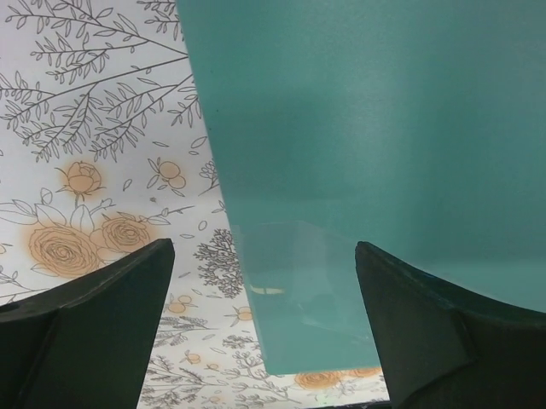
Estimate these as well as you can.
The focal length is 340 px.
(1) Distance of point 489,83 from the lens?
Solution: 0.147 metres
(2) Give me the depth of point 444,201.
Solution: 0.182 metres
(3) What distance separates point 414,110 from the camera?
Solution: 0.153 metres
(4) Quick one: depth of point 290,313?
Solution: 0.233 metres
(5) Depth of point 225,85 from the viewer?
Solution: 0.144 metres
